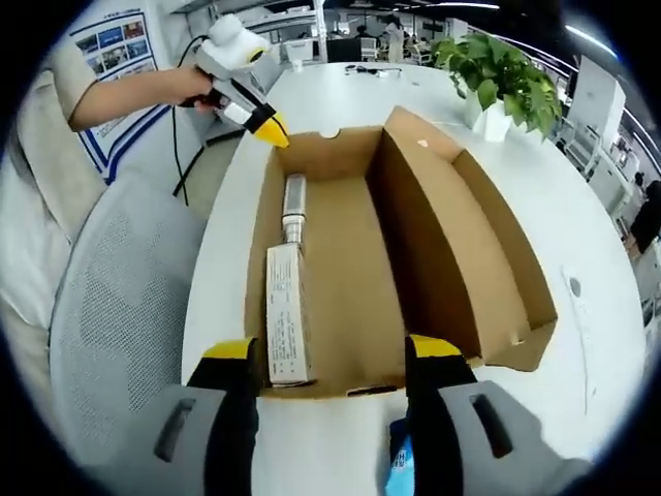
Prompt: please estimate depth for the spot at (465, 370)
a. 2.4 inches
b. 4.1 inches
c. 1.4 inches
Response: a.

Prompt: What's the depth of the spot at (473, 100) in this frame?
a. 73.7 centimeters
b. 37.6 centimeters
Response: b.

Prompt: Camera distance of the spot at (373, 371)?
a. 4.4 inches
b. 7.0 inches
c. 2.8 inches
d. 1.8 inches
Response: b.

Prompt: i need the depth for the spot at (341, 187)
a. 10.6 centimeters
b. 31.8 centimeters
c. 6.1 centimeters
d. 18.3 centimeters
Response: b.

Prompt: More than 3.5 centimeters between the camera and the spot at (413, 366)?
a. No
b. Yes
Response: b.

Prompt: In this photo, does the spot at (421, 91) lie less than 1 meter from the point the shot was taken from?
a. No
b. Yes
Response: b.

